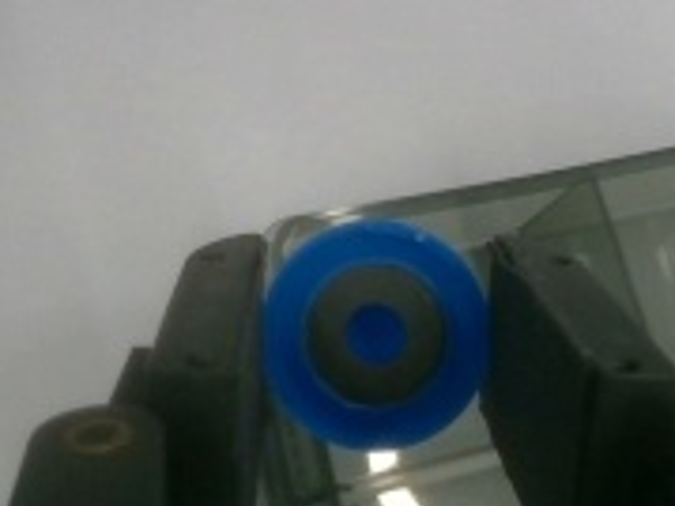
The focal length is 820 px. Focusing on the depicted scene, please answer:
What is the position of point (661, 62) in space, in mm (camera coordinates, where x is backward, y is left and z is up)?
(-225, -88, 52)

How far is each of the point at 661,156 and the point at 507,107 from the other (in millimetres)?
52

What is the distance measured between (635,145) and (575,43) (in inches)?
1.25

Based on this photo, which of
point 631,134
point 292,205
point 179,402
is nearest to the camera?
point 179,402

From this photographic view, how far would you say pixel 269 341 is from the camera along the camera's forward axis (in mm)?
87

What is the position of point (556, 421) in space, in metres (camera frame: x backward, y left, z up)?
(-0.075, -0.020, -0.015)

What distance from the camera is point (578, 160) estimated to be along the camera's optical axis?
0.211m

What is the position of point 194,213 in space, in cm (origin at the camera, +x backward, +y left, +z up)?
(-18.6, 3.3, 0.9)

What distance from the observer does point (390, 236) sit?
0.280ft

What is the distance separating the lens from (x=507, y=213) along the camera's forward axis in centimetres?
17.2

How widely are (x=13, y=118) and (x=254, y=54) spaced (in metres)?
0.059

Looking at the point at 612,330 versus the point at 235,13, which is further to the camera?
the point at 235,13

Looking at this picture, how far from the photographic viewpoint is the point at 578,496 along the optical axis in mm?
72

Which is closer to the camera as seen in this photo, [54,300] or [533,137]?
[54,300]

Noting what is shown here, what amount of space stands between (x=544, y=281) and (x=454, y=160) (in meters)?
0.124

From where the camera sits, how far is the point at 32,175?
0.595 feet

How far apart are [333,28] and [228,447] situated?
15.6cm

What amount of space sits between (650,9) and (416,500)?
0.149 meters

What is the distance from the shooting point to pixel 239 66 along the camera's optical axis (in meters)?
0.199

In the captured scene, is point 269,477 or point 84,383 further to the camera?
point 84,383

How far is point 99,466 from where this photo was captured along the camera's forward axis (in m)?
0.063

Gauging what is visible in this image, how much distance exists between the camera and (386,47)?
0.209m

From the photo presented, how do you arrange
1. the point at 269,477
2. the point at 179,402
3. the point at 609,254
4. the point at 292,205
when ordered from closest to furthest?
the point at 179,402, the point at 269,477, the point at 609,254, the point at 292,205
